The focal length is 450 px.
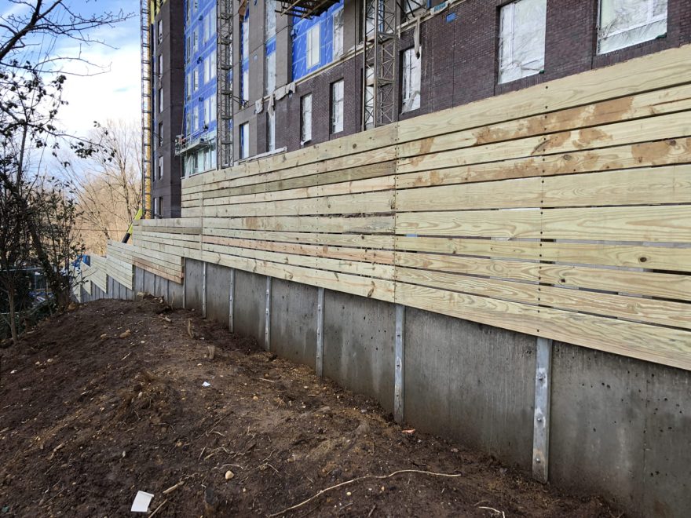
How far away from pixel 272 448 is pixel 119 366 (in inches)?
141

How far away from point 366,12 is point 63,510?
16752 millimetres

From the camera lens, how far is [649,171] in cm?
255

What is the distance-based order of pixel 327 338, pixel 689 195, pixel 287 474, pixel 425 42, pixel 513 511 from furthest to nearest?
pixel 425 42, pixel 327 338, pixel 287 474, pixel 513 511, pixel 689 195

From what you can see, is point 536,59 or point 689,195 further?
point 536,59

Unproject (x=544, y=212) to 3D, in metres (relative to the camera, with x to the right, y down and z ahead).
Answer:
(1.37, -0.32, 3.08)

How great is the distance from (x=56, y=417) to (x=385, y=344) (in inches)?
159

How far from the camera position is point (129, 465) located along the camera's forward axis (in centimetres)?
395

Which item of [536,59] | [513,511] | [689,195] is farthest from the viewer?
[536,59]

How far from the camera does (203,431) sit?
13.9 feet

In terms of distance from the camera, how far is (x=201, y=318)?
28.8 ft

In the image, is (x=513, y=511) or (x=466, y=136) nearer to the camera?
(x=513, y=511)

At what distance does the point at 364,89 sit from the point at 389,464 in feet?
48.2

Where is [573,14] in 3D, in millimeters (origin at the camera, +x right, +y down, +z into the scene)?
(5209, -5585, 10234)

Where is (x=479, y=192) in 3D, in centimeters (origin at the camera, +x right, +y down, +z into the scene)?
(105, -52, 353)

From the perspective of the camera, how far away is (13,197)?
10039 mm

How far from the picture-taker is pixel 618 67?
2672mm

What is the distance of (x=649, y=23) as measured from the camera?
9125mm

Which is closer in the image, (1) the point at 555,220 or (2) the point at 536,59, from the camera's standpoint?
(1) the point at 555,220

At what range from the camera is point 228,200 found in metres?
7.83

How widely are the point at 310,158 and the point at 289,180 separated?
2.01ft

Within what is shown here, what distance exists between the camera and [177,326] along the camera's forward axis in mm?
8047

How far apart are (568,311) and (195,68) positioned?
34.4 meters
